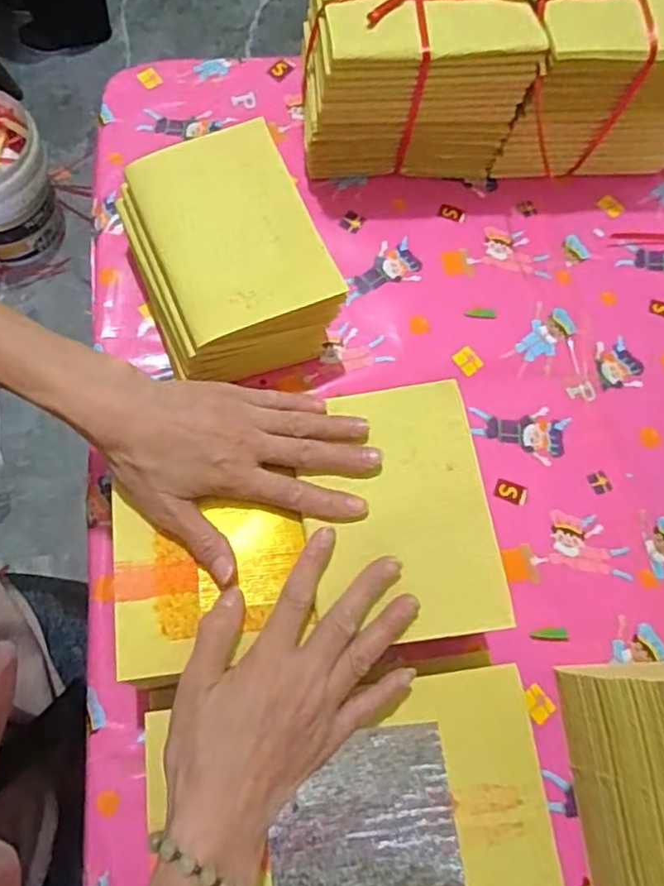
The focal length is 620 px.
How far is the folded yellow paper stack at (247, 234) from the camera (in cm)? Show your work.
Endpoints: (194, 138), (274, 372)
Actual span ≈ 18.9 cm
Apparent span = √((274 − 194)² + (372 − 138)²) = 247 px
Depth = focal length × actual span / apparent span = 620 × 18.9 / 247 = 47.4 cm
